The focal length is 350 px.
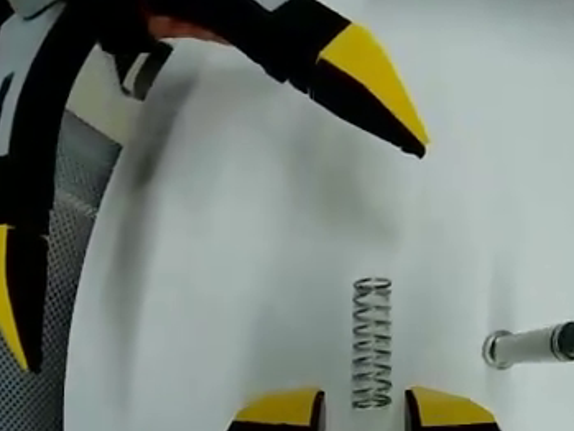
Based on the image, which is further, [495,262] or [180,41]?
[180,41]

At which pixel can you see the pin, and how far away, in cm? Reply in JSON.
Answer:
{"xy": [532, 342], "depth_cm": 8.3}

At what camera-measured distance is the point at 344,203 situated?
156mm

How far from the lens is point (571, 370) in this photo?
0.101 metres

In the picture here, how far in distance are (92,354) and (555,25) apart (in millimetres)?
383

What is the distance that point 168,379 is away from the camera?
0.461 feet

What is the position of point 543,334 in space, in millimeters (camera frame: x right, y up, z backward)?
(73, -35, -76)

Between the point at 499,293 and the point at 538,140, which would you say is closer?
the point at 499,293

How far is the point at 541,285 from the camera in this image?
120mm

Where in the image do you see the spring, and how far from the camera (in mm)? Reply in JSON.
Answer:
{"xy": [374, 336], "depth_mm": 128}

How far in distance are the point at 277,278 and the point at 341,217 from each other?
0.039 metres

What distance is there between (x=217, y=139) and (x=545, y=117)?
0.186 meters

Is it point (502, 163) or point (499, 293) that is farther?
point (502, 163)

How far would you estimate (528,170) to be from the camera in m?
0.143

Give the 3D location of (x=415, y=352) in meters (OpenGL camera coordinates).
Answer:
(0.050, -0.055, -0.123)

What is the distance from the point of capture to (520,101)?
0.160 meters

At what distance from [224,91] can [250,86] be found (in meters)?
0.017

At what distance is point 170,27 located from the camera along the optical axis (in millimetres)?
153

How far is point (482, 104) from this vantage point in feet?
0.535
